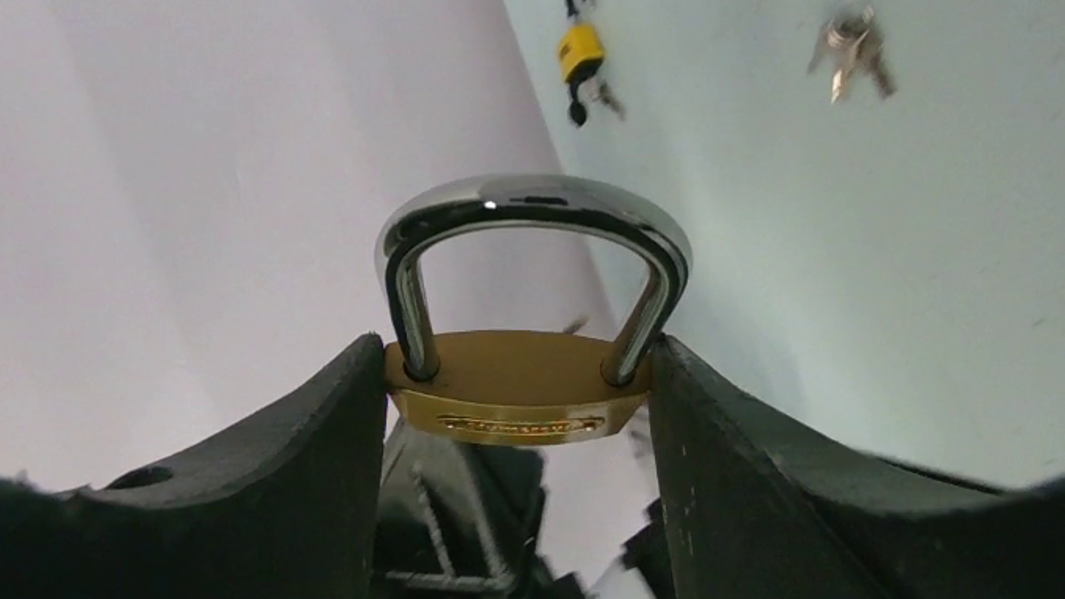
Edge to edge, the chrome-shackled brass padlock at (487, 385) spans 5.2 centimetres.
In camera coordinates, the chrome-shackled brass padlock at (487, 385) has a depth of 14.4 centimetres.
